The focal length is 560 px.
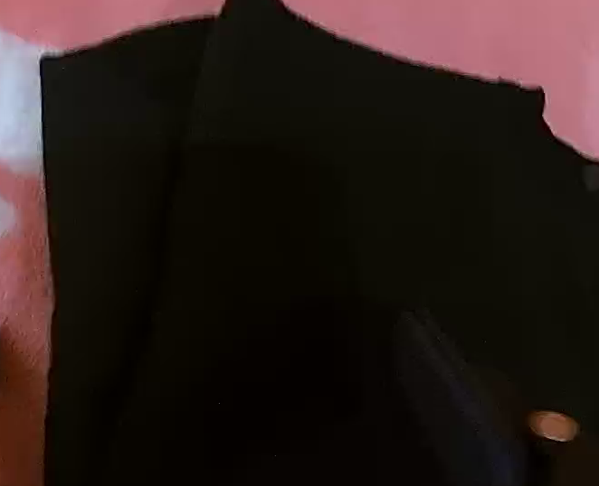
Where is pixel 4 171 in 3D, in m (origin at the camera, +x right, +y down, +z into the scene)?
(-0.069, -0.016, 0.117)

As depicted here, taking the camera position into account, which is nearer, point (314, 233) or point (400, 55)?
point (314, 233)

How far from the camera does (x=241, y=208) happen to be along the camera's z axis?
0.465 ft

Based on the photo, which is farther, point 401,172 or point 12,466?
point 401,172

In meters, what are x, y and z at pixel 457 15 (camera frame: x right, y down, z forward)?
(0.074, -0.097, 0.225)

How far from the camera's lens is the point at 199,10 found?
15.5 centimetres

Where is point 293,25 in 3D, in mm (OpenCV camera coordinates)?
(0, -68, 165)

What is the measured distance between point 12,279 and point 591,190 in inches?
9.79

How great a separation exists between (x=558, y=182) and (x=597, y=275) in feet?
0.161

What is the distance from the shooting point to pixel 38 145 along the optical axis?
0.401 feet

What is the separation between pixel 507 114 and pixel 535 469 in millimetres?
174

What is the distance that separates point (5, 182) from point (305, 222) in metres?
0.079

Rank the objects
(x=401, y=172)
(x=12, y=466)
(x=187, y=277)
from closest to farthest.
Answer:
(x=12, y=466), (x=187, y=277), (x=401, y=172)

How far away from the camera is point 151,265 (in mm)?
127

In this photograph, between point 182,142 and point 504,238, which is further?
point 504,238

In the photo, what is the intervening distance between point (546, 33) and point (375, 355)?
216 millimetres

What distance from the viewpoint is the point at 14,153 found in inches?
4.69

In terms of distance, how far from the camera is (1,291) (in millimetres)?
112

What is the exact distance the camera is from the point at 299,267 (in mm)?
148

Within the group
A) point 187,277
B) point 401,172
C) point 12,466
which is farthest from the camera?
point 401,172

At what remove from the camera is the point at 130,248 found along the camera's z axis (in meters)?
0.125

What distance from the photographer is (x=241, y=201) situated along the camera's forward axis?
0.466ft

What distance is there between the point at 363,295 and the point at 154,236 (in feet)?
0.204
